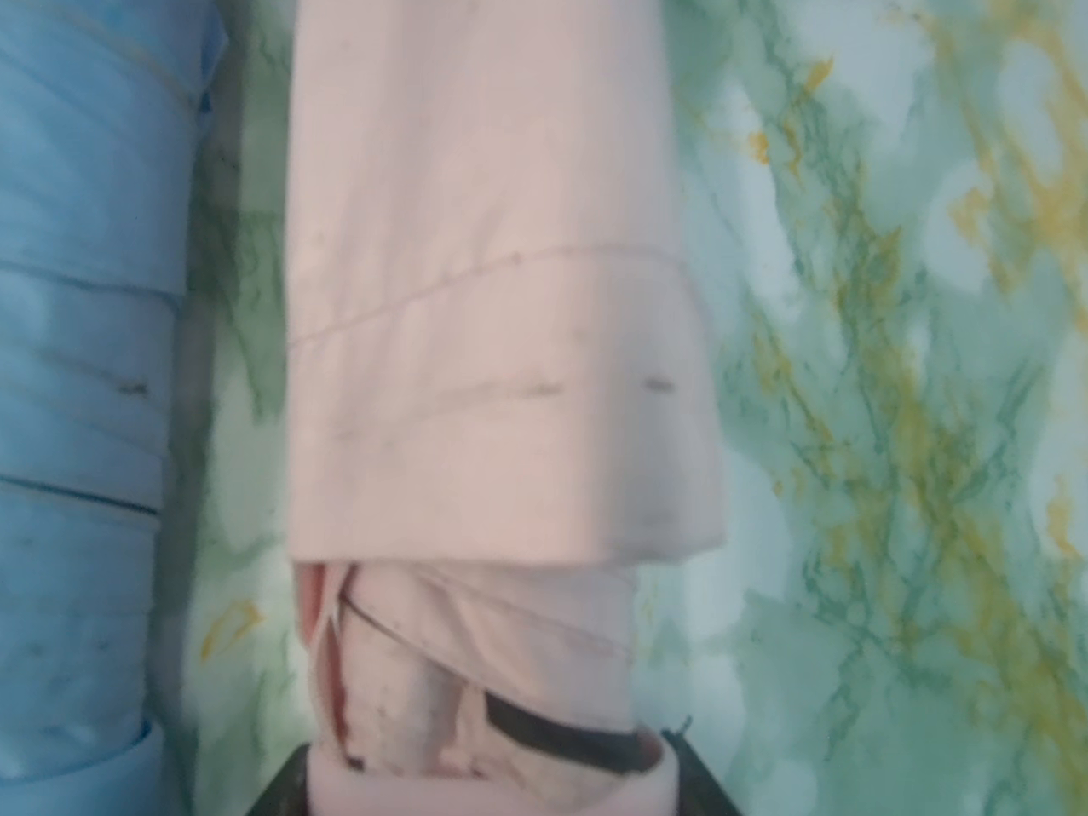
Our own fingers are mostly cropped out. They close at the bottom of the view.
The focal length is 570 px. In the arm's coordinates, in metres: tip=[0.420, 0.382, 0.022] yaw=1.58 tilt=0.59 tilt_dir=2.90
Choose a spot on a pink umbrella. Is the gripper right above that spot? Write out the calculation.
Pink umbrella: pixel (501, 657)
Going straight down, the gripper lands at: (469, 776)
Gap right in the picture ≈ -0.002 m
Gap up in the picture ≈ 0.024 m
Picture right, in the arm's axes = (cos(yaw), sin(yaw)) = (cos(1.58), sin(1.58)) = (-0.009, 1.000)
Picture up, in the arm's axes = (-sin(yaw), cos(yaw)) = (-1.000, -0.009)
Move = gap right · picture right + gap up · picture up = -0.002 · (-0.009, 1.000) + 0.024 · (-1.000, -0.009) = (-0.024, -0.002) m
New position = tip + move = (0.420, 0.382) + (-0.024, -0.002) = (0.396, 0.380) m
Distance to move = √((-0.024)² + (-0.002)²) = 0.024 m
Lined up (within 0.02 m)? 0.024 ≥ 0.02, so no
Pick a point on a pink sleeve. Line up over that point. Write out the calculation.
Pink sleeve: pixel (501, 307)
Going straight down, the gripper lands at: (469, 776)
Gap right in the picture ≈ -0.002 m
Gap up in the picture ≈ 0.063 m
Picture right, in the arm's axes = (cos(yaw), sin(yaw)) = (cos(1.58), sin(1.58)) = (-0.009, 1.000)
Picture up, in the arm's axes = (-sin(yaw), cos(yaw)) = (-1.000, -0.009)
Move = gap right · picture right + gap up · picture up = -0.002 · (-0.009, 1.000) + 0.063 · (-1.000, -0.009) = (-0.063, -0.003) m
New position = tip + move = (0.420, 0.382) + (-0.063, -0.003) = (0.357, 0.379) m
Distance to move = √((-0.063)² + (-0.003)²) = 0.063 m
Lined up already (within 0.02 m)? 0.063 ≥ 0.02, so no
